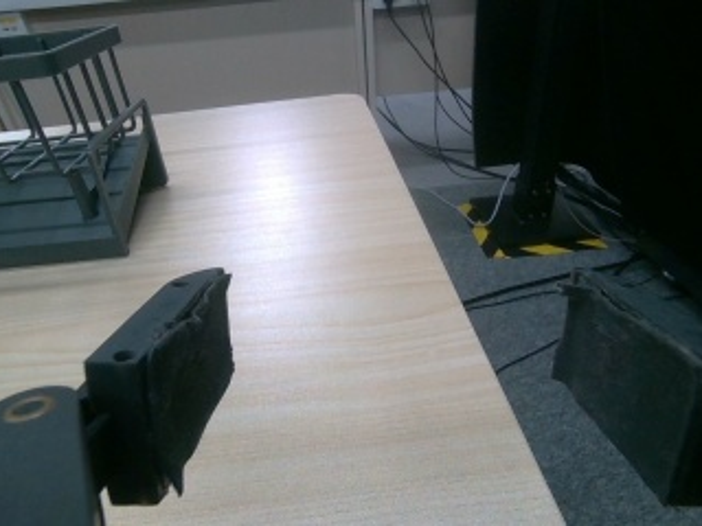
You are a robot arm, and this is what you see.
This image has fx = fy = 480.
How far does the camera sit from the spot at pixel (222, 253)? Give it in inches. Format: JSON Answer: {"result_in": 10.1}
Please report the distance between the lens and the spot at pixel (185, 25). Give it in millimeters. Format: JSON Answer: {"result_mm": 1436}
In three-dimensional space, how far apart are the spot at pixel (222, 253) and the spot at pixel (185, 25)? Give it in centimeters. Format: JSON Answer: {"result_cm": 144.7}
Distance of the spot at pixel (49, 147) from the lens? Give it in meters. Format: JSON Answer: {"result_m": 0.237}
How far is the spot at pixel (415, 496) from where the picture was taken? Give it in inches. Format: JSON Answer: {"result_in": 5.4}
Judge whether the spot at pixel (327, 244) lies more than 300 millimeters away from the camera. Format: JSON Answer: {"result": false}
